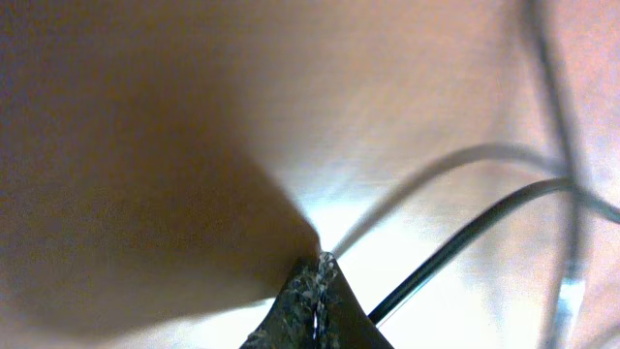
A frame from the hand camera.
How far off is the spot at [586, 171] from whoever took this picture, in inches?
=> Around 5.0 inches.
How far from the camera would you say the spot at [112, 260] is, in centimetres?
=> Roughly 8.2 centimetres from the viewpoint.
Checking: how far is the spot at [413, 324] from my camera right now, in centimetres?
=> Roughly 11.8 centimetres.
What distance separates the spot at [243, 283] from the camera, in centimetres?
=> 9.4 centimetres from the camera.
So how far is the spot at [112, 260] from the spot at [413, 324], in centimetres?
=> They're about 10.4 centimetres apart.
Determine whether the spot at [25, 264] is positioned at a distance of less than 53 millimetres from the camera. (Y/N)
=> N.
